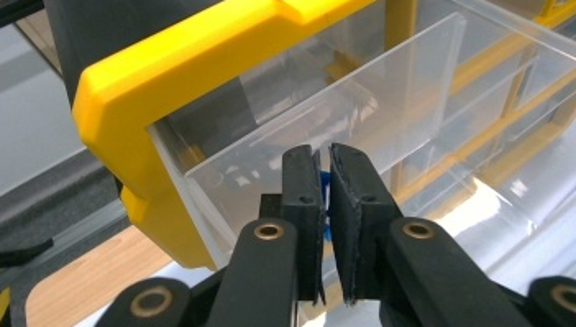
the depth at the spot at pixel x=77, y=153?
137.5 centimetres
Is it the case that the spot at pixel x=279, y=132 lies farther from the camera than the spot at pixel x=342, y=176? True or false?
true
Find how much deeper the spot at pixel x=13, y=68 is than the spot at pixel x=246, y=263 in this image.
101.7 centimetres
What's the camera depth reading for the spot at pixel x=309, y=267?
8.1 centimetres
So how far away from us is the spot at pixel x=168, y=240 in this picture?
14.7 centimetres
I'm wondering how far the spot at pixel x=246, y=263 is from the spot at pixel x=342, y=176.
3.9 centimetres
